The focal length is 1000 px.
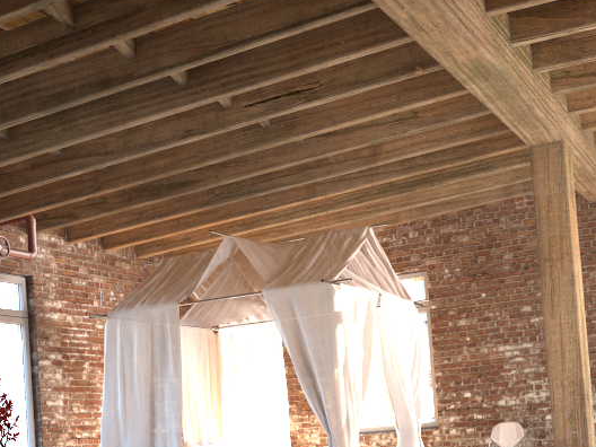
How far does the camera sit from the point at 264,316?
1008cm

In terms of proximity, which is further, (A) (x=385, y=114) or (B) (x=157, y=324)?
(B) (x=157, y=324)

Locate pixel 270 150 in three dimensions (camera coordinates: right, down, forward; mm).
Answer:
(-239, -617, 8913)

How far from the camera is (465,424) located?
10723mm

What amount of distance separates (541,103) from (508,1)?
54.6 inches

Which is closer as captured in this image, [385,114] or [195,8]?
[195,8]

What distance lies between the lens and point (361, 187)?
9.80 metres

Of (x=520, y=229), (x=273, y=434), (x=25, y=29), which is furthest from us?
(x=520, y=229)

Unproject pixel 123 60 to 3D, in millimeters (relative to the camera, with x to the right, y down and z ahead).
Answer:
(-1120, -1026, 6766)

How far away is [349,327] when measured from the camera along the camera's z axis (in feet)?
26.3

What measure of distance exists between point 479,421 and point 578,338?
318cm

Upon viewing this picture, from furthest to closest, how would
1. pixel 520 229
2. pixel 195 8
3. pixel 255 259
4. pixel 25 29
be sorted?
1. pixel 520 229
2. pixel 255 259
3. pixel 25 29
4. pixel 195 8

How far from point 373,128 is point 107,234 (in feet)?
10.9

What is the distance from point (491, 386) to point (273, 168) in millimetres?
3683

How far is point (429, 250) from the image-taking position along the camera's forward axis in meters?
11.3

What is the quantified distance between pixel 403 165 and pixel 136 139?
2.70m

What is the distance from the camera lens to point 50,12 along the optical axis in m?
6.02

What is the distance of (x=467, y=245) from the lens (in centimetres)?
1107

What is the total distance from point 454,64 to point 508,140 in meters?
2.98

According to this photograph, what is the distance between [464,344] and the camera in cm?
1089

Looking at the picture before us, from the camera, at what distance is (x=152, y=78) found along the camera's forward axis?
669 cm

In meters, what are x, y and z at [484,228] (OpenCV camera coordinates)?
(2.06, 0.05, 11.00)

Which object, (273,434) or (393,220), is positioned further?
(393,220)
